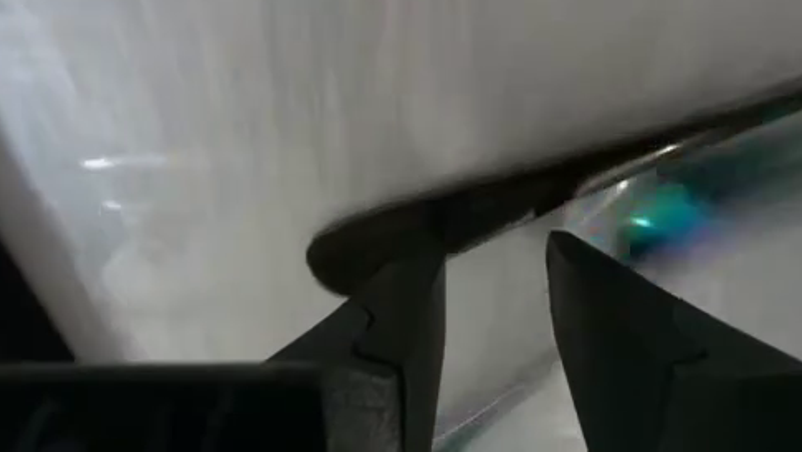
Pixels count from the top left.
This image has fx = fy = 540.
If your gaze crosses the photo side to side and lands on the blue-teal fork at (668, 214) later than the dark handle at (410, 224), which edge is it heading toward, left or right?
right
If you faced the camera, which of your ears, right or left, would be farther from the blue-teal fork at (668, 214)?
right
